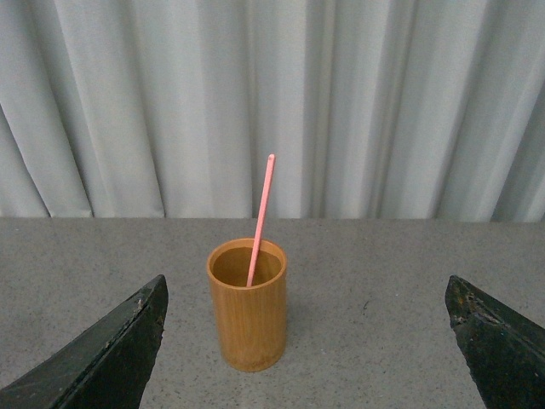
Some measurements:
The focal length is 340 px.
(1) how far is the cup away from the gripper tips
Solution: approx. 24.5 centimeters
